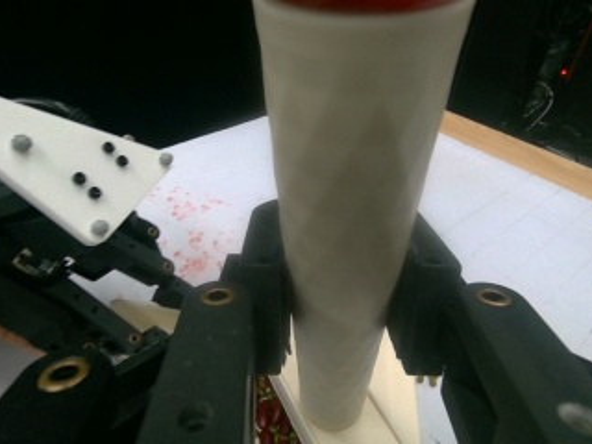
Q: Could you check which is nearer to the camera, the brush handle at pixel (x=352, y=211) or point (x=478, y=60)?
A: brush handle at pixel (x=352, y=211)
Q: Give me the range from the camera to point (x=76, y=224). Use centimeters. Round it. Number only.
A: 14
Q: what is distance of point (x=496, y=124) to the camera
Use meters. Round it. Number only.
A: 1.51
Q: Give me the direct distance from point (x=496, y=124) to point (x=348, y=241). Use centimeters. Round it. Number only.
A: 167
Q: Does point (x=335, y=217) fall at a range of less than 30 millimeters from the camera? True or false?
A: False
